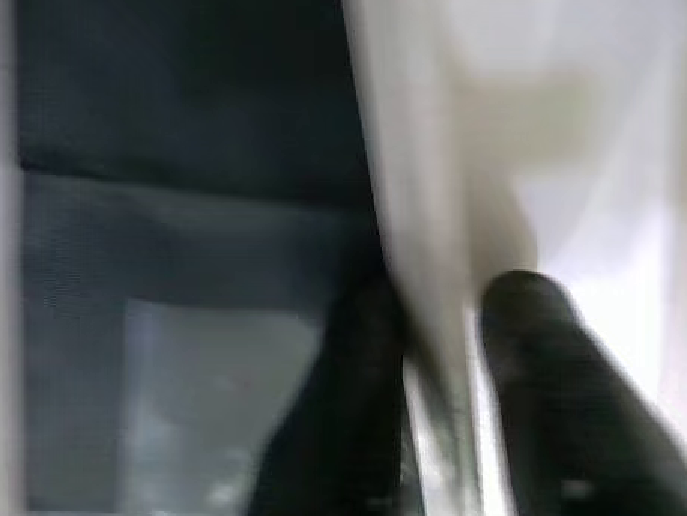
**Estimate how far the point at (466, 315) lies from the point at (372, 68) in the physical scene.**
41 millimetres

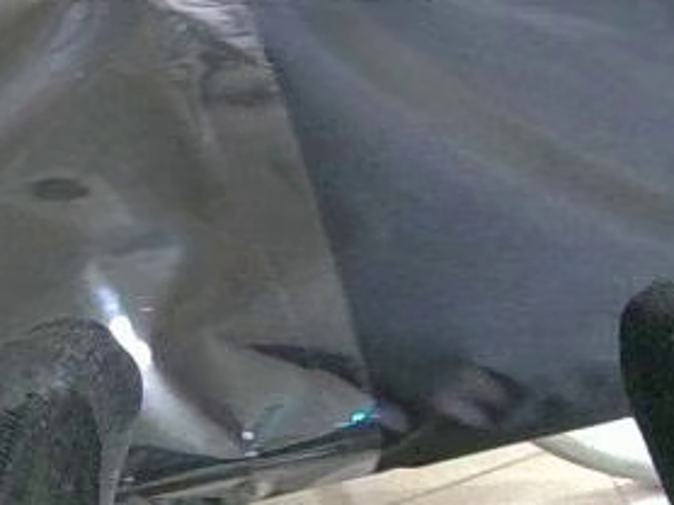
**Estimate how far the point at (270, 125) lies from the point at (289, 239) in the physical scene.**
24 millimetres

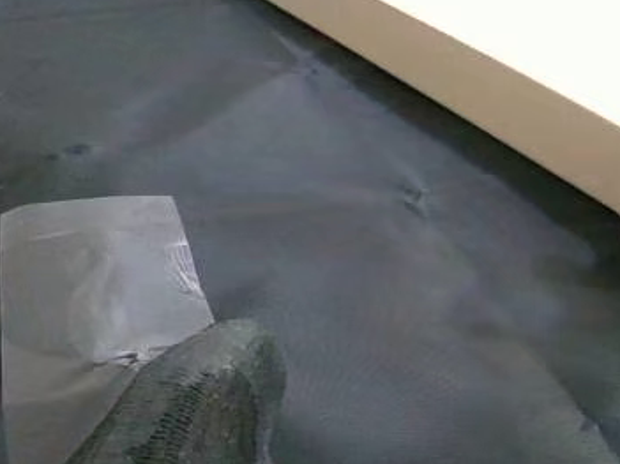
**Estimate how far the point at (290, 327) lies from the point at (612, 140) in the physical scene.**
114 millimetres

